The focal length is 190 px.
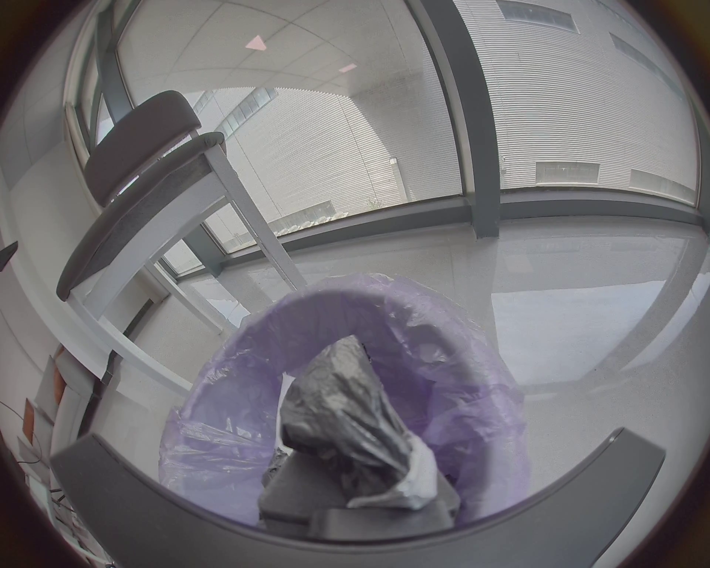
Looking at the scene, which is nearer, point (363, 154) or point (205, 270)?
point (363, 154)

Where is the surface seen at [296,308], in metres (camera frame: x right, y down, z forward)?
(-0.048, 0.020, 0.156)

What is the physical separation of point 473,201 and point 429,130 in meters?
0.241

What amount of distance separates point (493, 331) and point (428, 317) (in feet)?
0.904

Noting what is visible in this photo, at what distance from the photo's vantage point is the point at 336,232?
0.705 m

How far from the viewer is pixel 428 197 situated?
0.580 meters

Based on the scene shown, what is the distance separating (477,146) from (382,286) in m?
0.422

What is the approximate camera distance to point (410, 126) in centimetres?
43.7

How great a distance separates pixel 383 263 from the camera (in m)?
0.544

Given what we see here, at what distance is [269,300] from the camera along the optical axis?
0.654 meters

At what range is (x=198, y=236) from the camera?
989mm

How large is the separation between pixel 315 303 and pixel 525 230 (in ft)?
1.903

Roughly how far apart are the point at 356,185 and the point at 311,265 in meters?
0.332

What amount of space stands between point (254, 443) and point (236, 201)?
299 millimetres

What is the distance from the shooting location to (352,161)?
56.5 centimetres

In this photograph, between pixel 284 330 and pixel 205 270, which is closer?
pixel 284 330

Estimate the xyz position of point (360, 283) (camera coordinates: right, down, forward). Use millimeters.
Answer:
(5, -1, 142)

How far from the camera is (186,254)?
138.5cm

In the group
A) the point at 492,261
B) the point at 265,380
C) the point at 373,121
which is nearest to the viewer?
the point at 265,380

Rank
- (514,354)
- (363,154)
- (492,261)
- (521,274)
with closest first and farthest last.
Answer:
(514,354) → (521,274) → (492,261) → (363,154)

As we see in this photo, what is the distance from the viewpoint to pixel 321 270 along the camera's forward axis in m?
0.648

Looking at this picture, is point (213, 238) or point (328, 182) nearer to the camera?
point (328, 182)

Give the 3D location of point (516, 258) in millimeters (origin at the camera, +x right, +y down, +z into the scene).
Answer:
(377, -61, 361)
